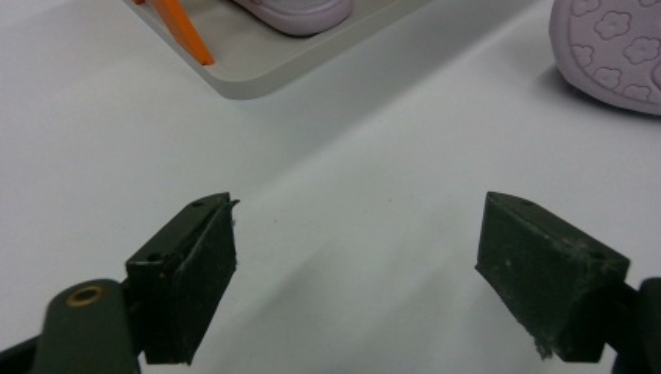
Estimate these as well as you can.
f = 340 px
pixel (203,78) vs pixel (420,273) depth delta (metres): 0.077
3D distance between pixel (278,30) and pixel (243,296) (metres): 0.161
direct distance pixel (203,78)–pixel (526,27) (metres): 0.196
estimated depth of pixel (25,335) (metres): 0.110
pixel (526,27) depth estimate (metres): 0.203
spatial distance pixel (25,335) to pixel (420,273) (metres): 0.134
